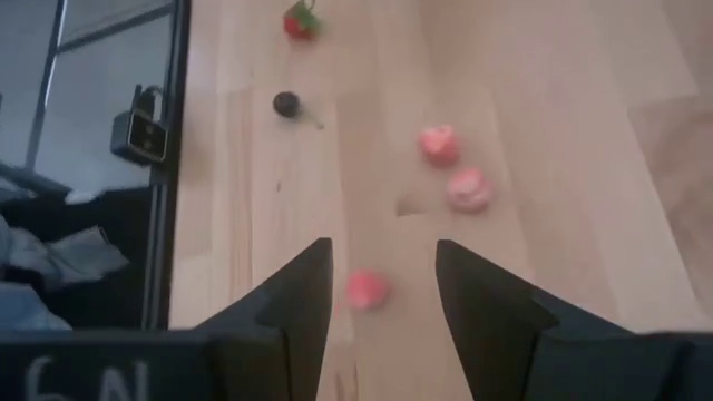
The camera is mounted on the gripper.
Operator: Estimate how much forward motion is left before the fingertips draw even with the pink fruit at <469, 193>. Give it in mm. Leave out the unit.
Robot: 157
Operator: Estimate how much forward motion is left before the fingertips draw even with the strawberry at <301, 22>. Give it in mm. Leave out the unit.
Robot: 312
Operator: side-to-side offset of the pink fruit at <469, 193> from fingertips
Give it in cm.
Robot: right 7
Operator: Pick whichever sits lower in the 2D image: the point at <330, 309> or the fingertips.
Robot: The point at <330, 309>
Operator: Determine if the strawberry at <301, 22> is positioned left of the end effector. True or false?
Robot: True
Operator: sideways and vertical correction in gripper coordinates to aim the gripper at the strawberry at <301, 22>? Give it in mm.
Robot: left 66 / up 94
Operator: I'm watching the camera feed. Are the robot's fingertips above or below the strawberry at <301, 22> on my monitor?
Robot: Below
